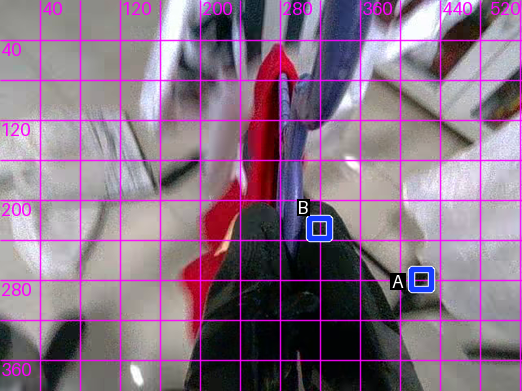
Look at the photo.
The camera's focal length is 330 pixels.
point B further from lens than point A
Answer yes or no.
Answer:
no
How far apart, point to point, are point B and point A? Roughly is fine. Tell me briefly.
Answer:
The Euclidean distance from point B to point A measures 91 cm.
